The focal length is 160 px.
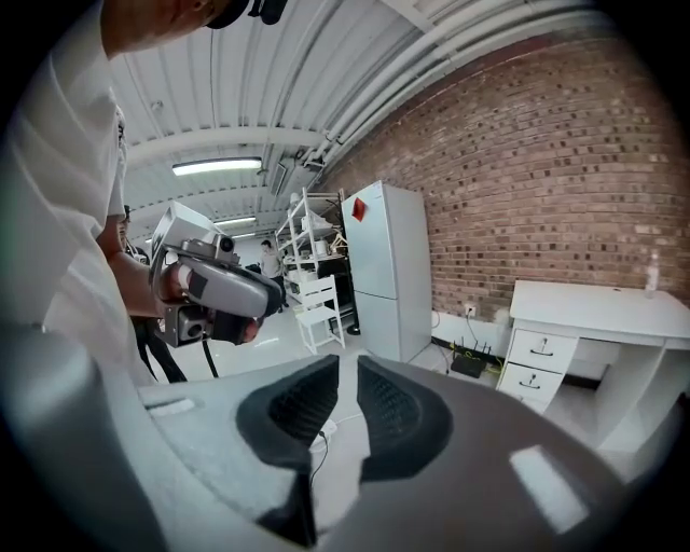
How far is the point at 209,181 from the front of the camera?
266.2cm

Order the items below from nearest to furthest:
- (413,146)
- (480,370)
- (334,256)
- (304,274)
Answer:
1. (480,370)
2. (413,146)
3. (334,256)
4. (304,274)

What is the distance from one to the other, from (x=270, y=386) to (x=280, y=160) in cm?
367.8

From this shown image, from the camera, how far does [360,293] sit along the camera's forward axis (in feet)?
5.001

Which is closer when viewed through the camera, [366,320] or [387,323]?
[387,323]

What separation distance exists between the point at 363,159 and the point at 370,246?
150.5 cm

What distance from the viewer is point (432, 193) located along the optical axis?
1.285m

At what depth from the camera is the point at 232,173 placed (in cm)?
267.8

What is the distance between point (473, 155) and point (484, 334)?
4.740 ft

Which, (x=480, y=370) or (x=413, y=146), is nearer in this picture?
(x=480, y=370)

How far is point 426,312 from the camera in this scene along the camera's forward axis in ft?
4.709

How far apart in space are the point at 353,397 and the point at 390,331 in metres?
0.613

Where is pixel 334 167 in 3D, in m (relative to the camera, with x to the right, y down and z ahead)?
(-0.181, -1.900, 2.562)

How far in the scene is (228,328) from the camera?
13.7 centimetres

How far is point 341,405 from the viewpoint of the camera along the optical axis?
1.042m

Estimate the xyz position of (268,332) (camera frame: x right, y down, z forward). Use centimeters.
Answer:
(-126.4, 94.9, 249.2)

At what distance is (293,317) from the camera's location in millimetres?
2994

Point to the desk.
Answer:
[598,303]
